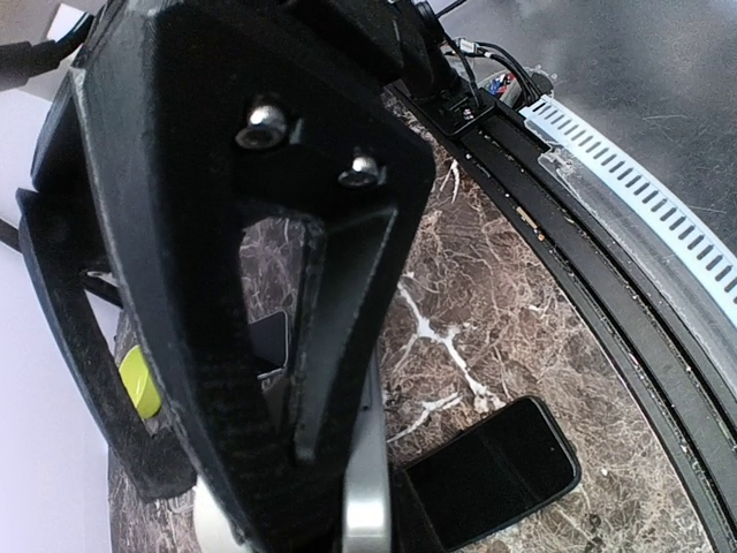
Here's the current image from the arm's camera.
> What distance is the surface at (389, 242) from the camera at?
About 6.7 cm
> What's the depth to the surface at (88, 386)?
About 7.2 cm
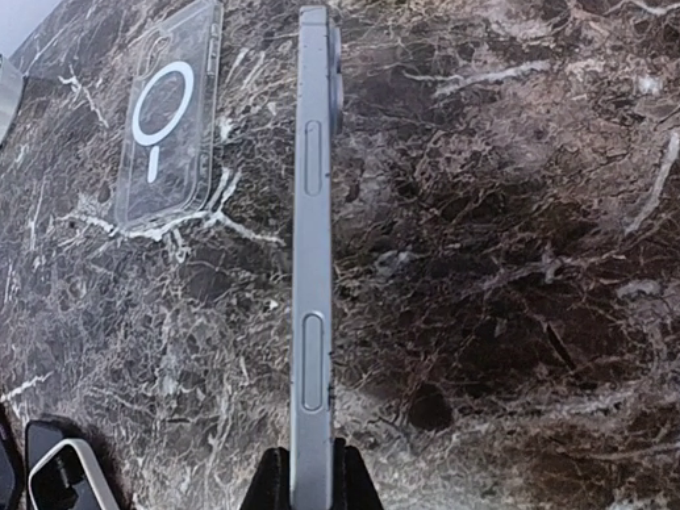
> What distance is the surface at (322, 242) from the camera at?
About 8.3 cm
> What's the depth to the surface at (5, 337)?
About 33.0 cm
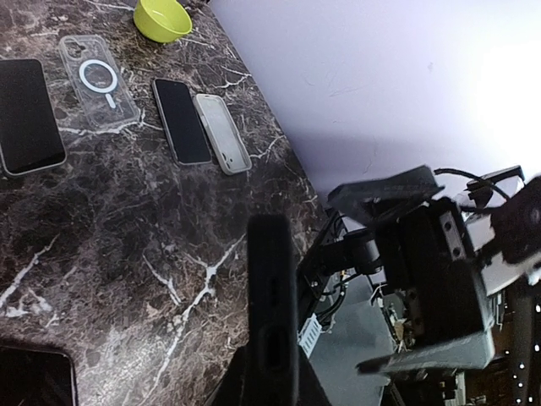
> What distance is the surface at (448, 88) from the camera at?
About 54.1 cm
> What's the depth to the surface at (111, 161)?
About 30.1 cm
